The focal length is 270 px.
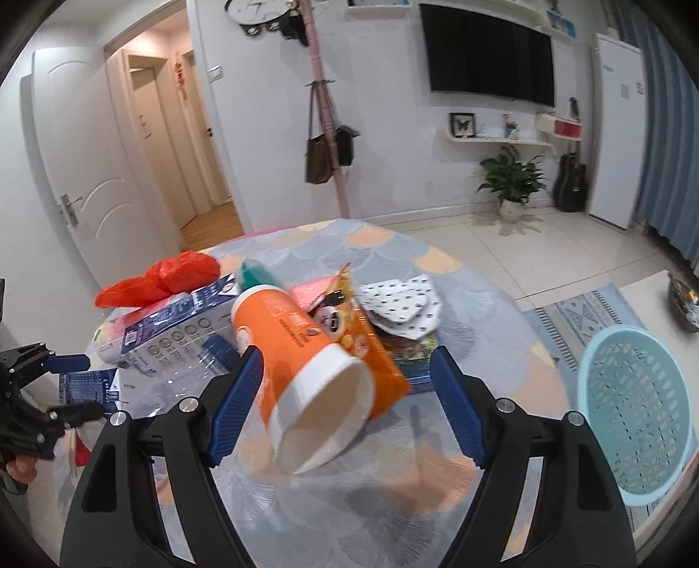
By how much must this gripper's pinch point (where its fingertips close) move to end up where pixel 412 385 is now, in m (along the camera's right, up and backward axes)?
(0.040, -0.030, -0.034)

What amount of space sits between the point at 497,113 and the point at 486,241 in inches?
35.94

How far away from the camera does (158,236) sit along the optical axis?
1.696 m

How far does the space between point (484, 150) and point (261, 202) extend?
1.550 metres

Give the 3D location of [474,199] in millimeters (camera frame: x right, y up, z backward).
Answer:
(910, 613, -1737)

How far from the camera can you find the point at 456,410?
0.280ft

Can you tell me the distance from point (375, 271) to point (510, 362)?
0.156m

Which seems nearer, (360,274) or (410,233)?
(360,274)

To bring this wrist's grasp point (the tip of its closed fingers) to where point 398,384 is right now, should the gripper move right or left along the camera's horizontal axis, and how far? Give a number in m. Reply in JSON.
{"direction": "right", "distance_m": 0.023}

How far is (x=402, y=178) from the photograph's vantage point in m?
1.628

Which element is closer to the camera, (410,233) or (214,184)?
(410,233)

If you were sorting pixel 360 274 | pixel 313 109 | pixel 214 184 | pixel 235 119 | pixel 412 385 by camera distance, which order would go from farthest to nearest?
pixel 214 184 > pixel 235 119 > pixel 313 109 > pixel 360 274 > pixel 412 385

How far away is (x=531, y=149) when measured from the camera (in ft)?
4.855

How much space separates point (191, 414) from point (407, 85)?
1733 mm

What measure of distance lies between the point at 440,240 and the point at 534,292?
67.2cm

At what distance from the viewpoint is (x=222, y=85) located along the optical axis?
1123 millimetres

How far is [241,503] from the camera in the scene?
0.121 metres

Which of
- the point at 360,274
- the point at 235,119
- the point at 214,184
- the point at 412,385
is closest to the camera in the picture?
the point at 412,385

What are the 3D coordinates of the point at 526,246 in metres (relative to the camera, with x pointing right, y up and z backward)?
(1.118, 0.239, -1.425)

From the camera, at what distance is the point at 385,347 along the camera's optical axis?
17.9 centimetres

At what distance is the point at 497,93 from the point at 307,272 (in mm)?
1802

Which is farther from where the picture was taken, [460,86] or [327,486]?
[460,86]

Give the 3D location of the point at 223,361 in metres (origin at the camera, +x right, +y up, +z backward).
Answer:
(-0.105, -0.066, -0.203)

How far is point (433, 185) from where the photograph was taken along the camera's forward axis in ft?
5.476

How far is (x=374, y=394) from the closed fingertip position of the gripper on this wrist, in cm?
2.5

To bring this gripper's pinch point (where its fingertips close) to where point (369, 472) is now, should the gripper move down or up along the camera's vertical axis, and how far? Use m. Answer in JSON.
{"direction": "down", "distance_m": 0.077}

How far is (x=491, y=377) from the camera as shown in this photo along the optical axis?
0.535 ft
